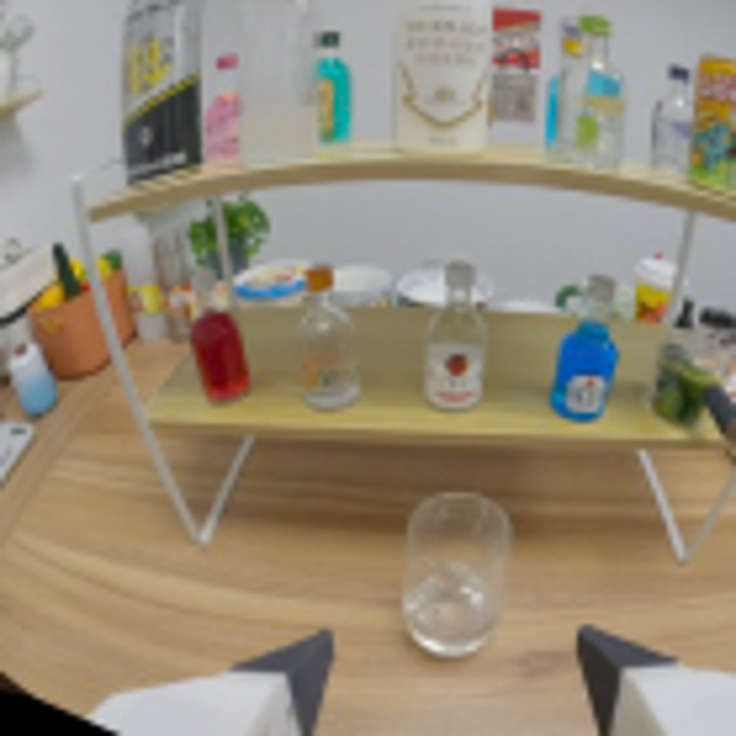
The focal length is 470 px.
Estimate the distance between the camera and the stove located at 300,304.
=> I can't see the stove here.
